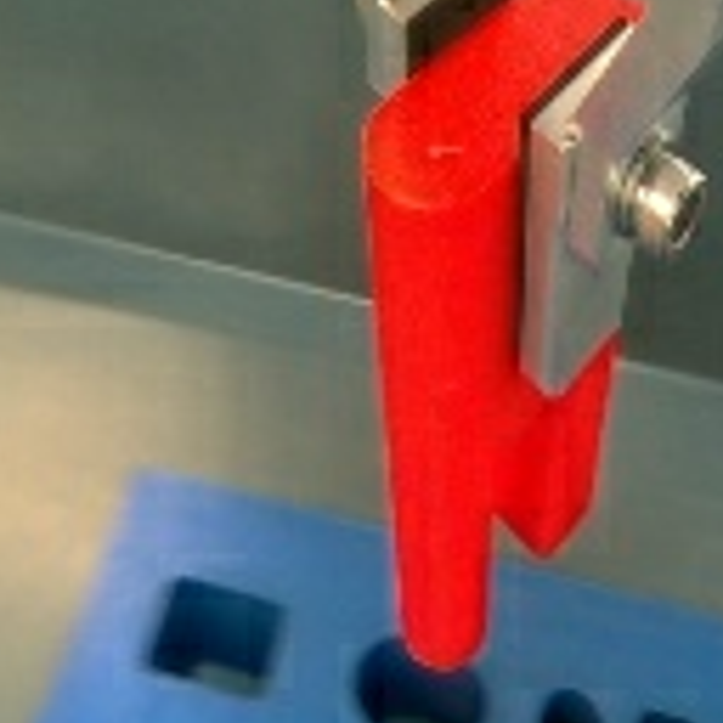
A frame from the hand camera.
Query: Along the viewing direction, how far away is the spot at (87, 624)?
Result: around 306 millimeters
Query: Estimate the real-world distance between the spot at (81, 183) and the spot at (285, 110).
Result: around 118 millimeters
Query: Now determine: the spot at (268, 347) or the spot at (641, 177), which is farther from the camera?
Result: the spot at (268, 347)
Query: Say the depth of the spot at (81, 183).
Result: around 464 millimeters
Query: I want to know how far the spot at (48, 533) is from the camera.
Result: around 383 millimeters
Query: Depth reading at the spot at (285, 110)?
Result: around 413 millimeters
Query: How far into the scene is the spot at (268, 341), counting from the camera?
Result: around 438 millimeters
